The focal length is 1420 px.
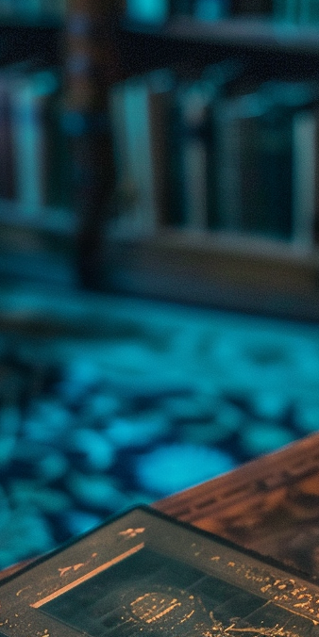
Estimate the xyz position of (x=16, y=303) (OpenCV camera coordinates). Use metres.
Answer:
(-0.31, -0.03, 3.12)

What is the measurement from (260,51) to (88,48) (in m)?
0.44

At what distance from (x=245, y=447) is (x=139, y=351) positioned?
47 centimetres

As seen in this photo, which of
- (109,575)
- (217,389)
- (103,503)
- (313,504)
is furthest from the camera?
(217,389)

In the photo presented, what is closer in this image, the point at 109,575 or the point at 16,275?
the point at 109,575

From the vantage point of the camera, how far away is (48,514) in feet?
7.51

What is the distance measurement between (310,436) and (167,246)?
1.70 m

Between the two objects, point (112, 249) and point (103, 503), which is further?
point (112, 249)

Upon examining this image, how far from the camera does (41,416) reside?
264cm

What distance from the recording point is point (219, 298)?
10.0 ft

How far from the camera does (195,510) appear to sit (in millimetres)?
1256

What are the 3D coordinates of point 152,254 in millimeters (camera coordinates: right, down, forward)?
(-15, -137, 3057)

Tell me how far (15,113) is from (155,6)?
39 centimetres

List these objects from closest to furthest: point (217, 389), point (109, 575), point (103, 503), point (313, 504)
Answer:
point (109, 575), point (313, 504), point (103, 503), point (217, 389)

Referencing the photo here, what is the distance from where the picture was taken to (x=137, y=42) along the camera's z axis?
313 cm

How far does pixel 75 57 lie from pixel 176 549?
6.55 ft

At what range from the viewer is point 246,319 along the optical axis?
3027mm

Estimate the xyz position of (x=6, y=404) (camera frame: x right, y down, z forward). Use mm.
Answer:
(-286, 161, 2688)

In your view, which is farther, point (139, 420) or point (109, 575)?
point (139, 420)

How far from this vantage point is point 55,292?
3161 millimetres

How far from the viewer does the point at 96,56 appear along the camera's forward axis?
2936mm

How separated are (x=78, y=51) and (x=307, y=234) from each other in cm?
60
